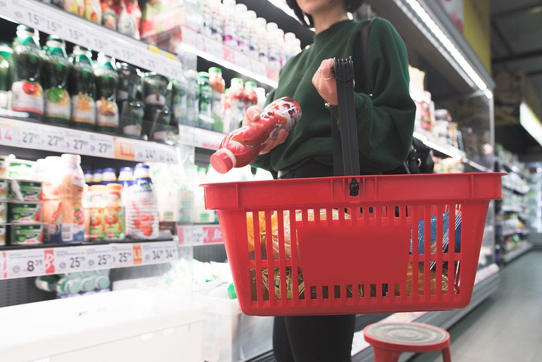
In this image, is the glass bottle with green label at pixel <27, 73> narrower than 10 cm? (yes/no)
yes
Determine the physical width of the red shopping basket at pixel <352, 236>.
36.5 cm, roughly.
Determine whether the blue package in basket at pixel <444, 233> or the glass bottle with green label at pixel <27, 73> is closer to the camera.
I'd say the blue package in basket.
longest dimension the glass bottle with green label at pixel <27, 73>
Approximately 21.5 cm.
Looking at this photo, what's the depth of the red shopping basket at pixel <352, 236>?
I'd estimate 84.7 cm.
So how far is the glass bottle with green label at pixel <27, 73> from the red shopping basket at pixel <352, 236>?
Approximately 98.0 cm.
